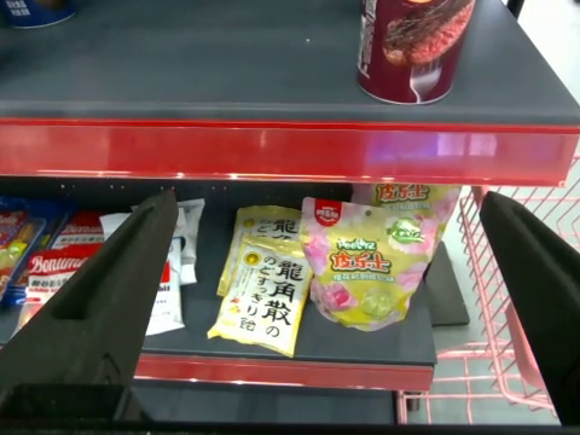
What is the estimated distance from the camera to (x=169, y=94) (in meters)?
0.27

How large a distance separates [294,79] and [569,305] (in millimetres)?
234

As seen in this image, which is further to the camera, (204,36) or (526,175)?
(204,36)

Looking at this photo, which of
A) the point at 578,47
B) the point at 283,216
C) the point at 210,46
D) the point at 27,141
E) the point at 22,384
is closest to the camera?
the point at 22,384

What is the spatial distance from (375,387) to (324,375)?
78 millimetres

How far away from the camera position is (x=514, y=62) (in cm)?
28.5

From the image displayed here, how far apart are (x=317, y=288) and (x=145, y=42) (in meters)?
0.39

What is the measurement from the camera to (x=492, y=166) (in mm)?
257

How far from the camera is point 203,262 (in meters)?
0.69

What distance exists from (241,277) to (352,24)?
41.7cm

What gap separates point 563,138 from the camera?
0.25 m

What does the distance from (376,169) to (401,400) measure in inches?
31.43

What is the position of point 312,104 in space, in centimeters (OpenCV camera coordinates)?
(1.4, -7.3, 25.3)

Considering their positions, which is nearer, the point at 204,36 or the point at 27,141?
the point at 27,141

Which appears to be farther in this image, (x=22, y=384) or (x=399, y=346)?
(x=399, y=346)

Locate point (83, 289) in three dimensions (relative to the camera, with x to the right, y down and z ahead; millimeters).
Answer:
(-45, 16, 86)

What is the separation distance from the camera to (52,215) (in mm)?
734

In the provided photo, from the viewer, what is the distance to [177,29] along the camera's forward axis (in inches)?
13.97

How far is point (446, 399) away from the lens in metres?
0.98

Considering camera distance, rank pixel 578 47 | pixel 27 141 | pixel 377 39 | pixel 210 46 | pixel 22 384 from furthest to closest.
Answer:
pixel 578 47 > pixel 210 46 > pixel 27 141 > pixel 377 39 > pixel 22 384

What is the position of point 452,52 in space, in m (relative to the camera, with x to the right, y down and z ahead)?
(0.098, -0.099, 0.234)

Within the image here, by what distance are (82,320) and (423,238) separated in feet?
1.49

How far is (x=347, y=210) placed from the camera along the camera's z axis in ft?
1.65
